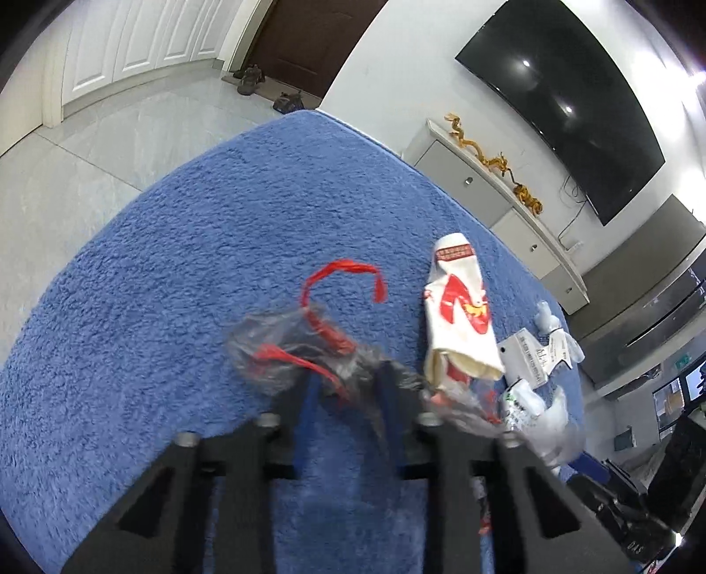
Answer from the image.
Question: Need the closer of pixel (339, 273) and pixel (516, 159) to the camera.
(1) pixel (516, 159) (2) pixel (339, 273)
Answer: 2

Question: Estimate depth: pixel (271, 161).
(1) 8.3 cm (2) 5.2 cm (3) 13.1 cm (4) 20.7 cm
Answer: 4

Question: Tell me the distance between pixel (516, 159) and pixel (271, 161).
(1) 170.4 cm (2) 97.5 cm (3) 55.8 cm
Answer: 1

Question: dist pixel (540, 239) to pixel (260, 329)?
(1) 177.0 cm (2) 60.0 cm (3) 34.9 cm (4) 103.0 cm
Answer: 1

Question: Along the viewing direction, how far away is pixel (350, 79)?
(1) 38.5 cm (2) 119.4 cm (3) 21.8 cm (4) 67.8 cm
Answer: 2

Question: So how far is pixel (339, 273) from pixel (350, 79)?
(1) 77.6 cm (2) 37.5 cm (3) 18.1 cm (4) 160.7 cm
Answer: 4

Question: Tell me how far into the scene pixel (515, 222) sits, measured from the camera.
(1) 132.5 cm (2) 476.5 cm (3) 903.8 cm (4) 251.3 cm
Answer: 1

